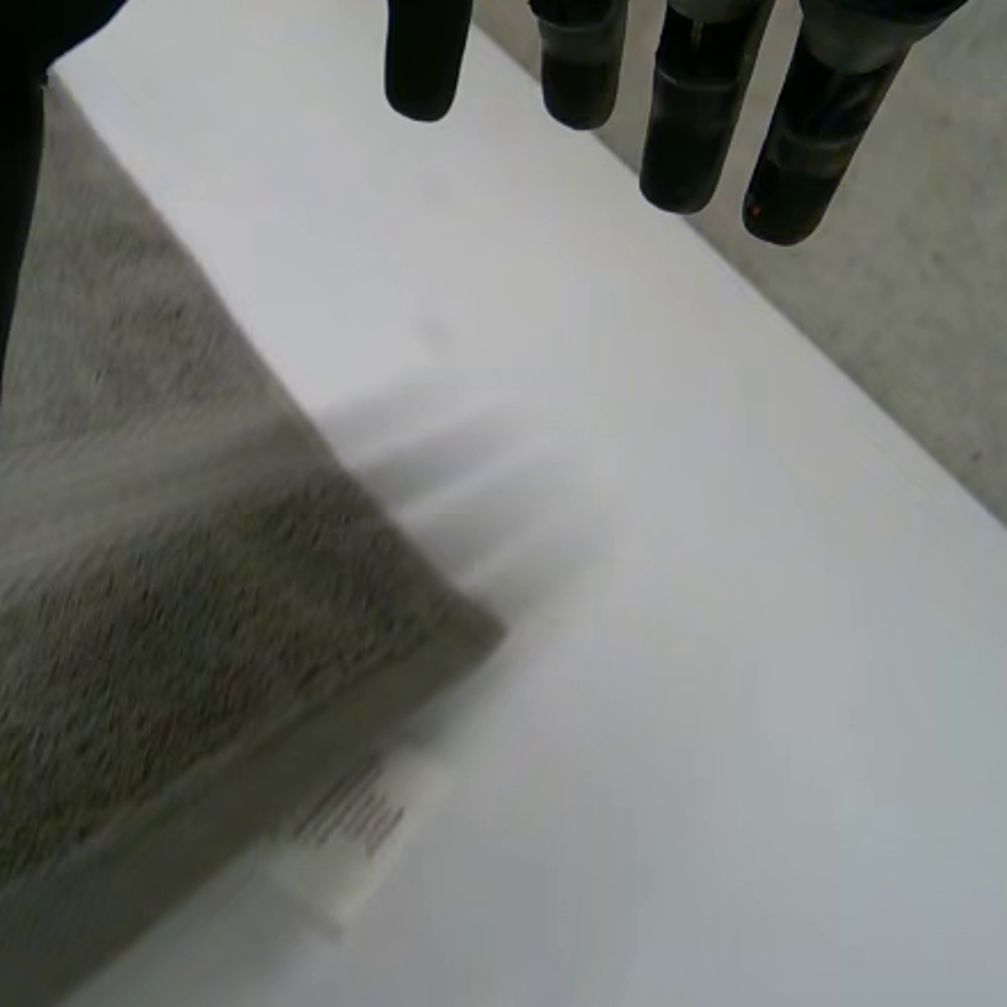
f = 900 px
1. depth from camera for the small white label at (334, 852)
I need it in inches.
7.6
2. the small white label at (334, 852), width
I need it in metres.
0.022
